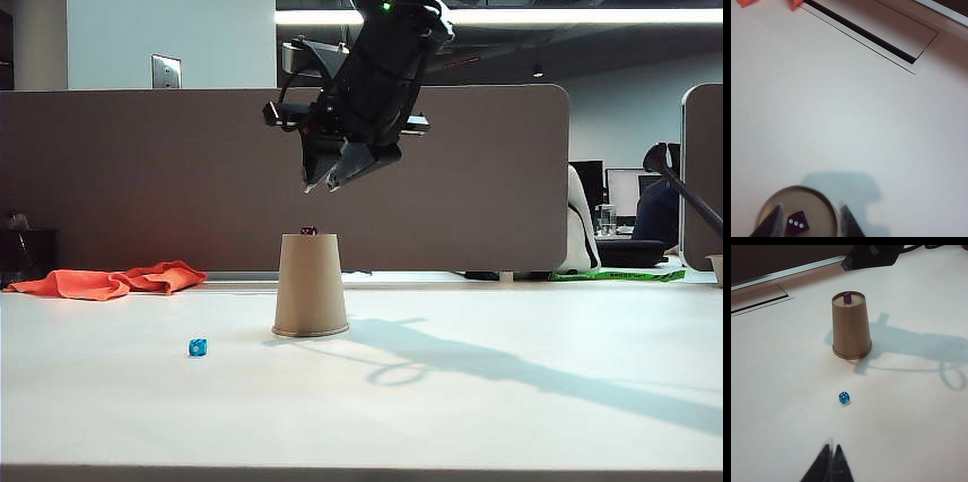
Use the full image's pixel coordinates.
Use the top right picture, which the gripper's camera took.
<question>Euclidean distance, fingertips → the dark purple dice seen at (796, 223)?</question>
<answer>around 52 millimetres</answer>
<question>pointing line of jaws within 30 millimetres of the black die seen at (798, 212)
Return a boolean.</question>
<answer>false</answer>
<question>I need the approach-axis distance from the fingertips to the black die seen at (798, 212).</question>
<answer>around 28 millimetres</answer>
